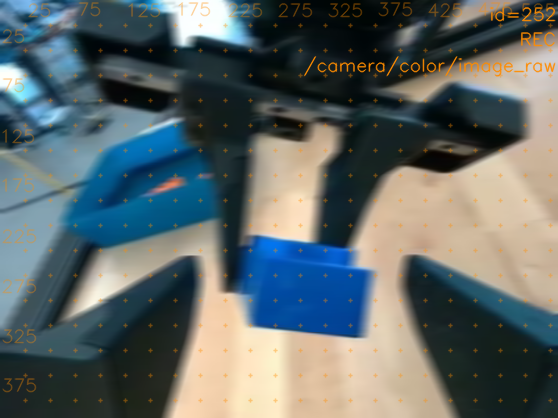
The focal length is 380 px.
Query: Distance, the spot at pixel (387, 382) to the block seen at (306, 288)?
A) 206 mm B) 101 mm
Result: A)
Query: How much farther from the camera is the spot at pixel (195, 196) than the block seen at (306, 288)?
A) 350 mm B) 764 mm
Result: A)
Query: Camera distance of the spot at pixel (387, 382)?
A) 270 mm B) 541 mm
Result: A)
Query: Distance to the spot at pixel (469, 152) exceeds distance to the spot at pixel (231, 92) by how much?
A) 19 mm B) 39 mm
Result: B)
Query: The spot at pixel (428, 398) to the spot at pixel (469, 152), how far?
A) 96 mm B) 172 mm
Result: B)
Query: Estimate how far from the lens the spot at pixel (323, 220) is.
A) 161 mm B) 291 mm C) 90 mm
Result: A)
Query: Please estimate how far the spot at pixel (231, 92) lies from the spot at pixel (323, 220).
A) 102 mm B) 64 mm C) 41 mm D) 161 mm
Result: B)
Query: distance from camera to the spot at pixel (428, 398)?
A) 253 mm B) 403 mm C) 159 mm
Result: A)
